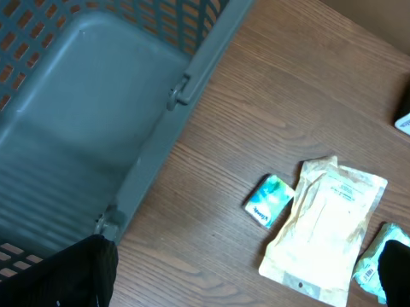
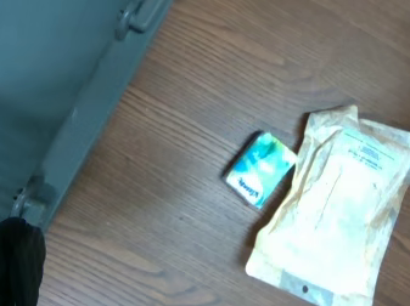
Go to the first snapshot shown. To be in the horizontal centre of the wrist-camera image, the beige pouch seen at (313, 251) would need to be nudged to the left.
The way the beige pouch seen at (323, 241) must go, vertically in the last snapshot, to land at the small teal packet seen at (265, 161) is up.
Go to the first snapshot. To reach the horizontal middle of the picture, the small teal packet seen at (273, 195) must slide left.
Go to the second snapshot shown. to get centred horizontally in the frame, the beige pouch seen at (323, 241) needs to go left.
